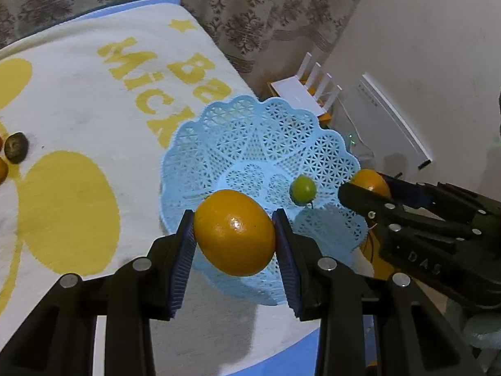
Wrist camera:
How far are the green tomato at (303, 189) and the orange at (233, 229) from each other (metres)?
roughly 0.187 m
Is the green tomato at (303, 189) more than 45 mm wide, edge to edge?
no
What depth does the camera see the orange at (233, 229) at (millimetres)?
The depth is 102 mm.
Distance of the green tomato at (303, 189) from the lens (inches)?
Estimated at 10.7 in.
